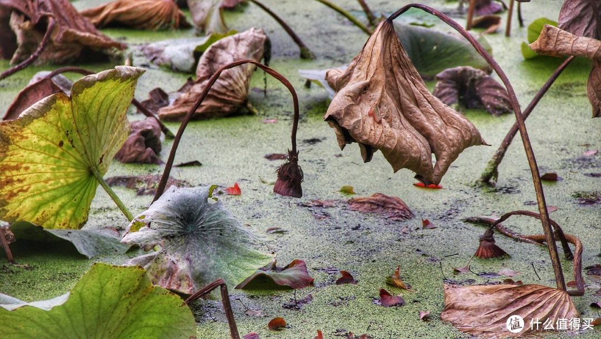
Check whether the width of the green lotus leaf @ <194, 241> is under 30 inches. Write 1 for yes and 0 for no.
1
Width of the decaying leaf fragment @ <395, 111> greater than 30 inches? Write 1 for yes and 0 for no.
0
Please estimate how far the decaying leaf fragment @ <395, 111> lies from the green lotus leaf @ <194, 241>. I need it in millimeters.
519 millimeters
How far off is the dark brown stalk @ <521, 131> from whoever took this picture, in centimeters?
About 184.9 centimeters.
